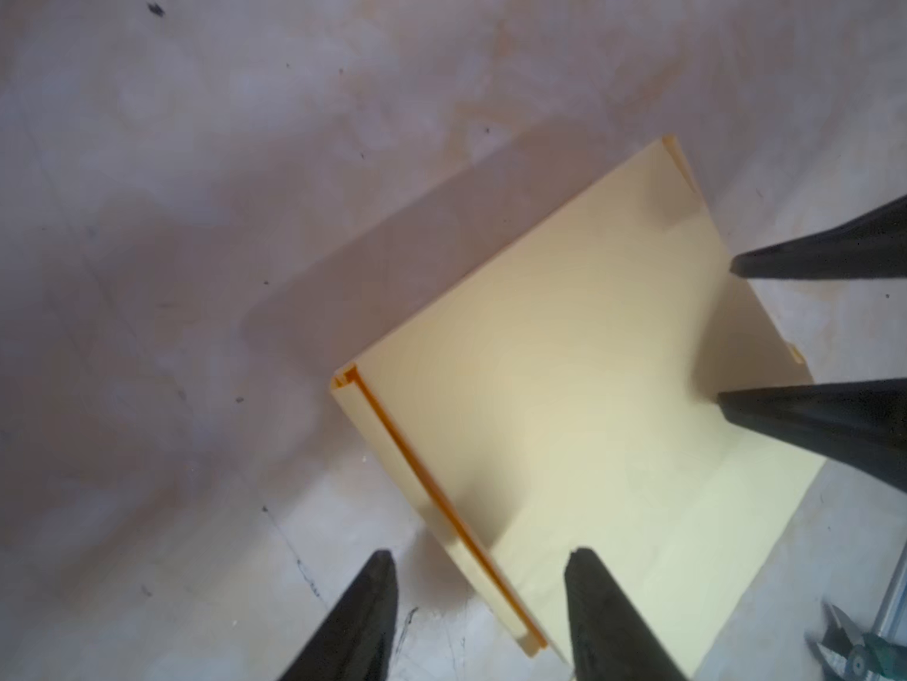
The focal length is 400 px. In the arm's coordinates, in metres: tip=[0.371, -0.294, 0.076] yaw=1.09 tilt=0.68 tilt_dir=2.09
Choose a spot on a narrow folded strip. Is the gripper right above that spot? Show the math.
Narrow folded strip: at (405, 471)
Spot straight below the gripper: (455, 545)
Gap right in the picture ≈ -0.014 m
Gap up in the picture ≈ 0.020 m
Picture right, in the arm's axes = (cos(yaw), sin(yaw)) = (cos(1.09), sin(1.09)) = (0.462, 0.887)
Picture up, in the arm's axes = (-sin(yaw), cos(yaw)) = (-0.887, 0.462)
Move = gap right * picture right + gap up * picture up = -0.014 * (0.462, 0.887) + 0.020 * (-0.887, 0.462) = (-0.024, -0.003) m
Target = tip + move = (0.371, -0.294) + (-0.024, -0.003) = (0.347, -0.297) m
Distance to move = sqrt((-0.024)^2 + (-0.003)^2) = 0.024 m
Lined up (within 0.02 m)? 0.024 >= 0.02, so no
